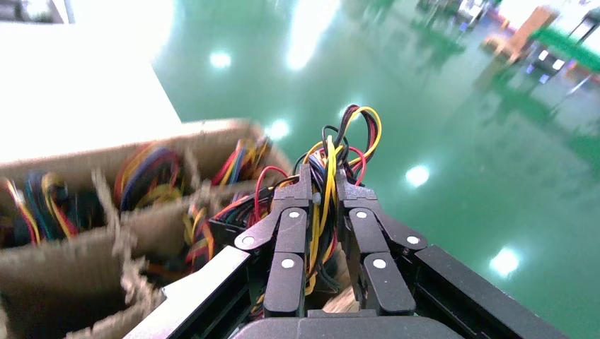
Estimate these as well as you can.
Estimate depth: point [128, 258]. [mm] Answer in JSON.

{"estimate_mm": 281}

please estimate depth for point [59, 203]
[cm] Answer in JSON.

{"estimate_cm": 27.9}

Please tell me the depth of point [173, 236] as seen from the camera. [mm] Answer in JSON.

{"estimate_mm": 346}

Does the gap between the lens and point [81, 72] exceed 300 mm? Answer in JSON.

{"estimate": true}

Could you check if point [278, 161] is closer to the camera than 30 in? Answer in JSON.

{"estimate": true}

